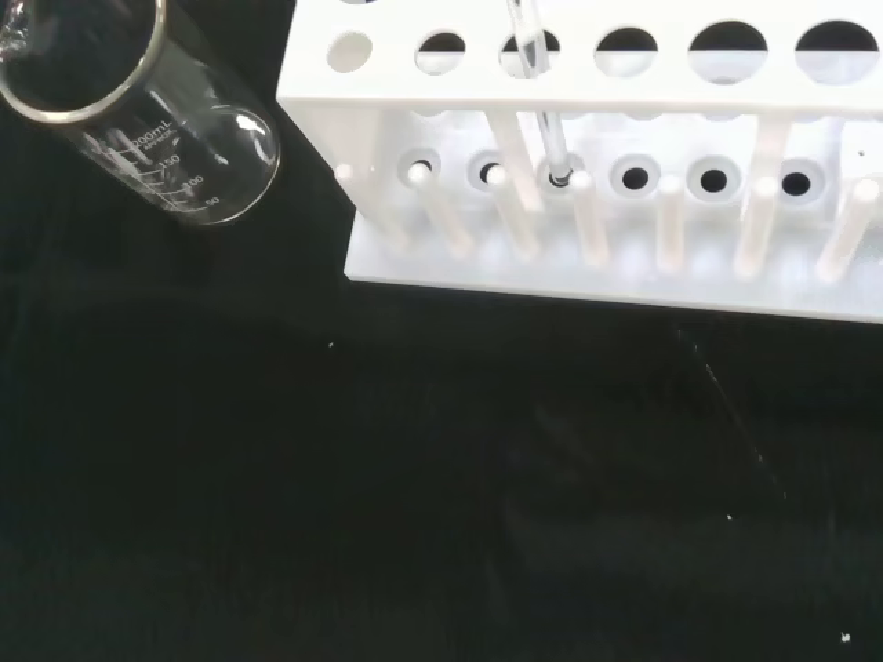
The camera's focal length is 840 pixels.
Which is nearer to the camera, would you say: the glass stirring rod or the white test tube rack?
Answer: The glass stirring rod.
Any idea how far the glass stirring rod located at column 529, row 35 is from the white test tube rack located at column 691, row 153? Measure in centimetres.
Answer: 11.0 centimetres.
